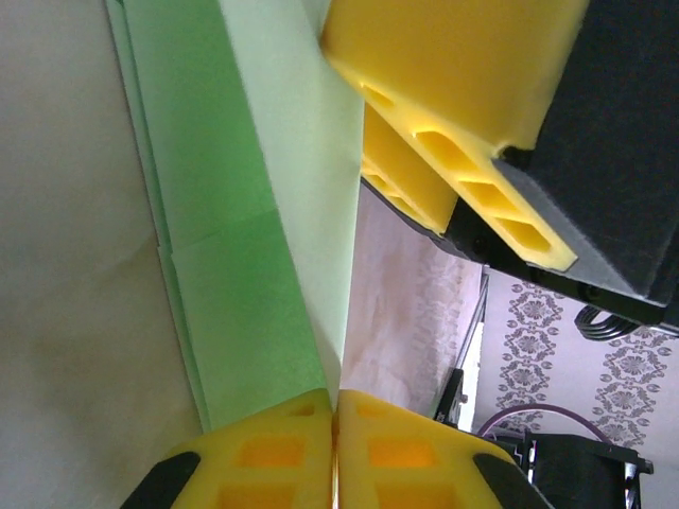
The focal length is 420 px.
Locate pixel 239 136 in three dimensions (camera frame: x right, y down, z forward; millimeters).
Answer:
(-17, -22, 76)

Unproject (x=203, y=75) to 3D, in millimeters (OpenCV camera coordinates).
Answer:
(-22, -31, 70)

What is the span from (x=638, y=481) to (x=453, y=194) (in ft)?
0.996

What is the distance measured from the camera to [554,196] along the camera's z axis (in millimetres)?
59

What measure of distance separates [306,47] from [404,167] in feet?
0.185

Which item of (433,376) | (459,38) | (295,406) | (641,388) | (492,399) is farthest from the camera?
(492,399)

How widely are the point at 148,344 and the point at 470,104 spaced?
0.067 metres

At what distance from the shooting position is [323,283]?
80mm

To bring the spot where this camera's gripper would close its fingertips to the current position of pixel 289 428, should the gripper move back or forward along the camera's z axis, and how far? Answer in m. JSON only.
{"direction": "back", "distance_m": 0.021}

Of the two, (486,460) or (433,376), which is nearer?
(486,460)

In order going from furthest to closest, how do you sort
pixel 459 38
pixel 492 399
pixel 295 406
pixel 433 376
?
pixel 492 399 → pixel 433 376 → pixel 295 406 → pixel 459 38

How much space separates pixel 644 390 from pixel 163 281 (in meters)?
0.701

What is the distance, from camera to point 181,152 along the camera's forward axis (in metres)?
0.072

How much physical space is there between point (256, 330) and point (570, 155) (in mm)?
65

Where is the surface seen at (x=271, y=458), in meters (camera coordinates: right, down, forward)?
(-0.011, 0.034, 0.071)

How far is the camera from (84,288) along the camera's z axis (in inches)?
2.48

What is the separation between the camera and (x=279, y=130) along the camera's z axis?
2.53 inches

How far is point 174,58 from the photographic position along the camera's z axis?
0.067m

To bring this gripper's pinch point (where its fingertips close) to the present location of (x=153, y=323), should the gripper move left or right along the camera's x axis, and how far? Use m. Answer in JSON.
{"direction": "left", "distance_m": 0.033}

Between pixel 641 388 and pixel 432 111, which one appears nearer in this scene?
pixel 432 111

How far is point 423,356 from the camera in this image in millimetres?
292

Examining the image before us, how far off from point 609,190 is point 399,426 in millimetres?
51

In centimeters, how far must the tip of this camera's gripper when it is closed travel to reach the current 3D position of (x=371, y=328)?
9.2

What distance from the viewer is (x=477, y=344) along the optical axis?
60.8 cm

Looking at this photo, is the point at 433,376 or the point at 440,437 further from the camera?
the point at 433,376

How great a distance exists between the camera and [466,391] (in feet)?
1.736

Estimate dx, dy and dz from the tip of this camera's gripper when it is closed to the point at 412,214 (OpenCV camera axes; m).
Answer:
(0.023, -0.047, 0.033)
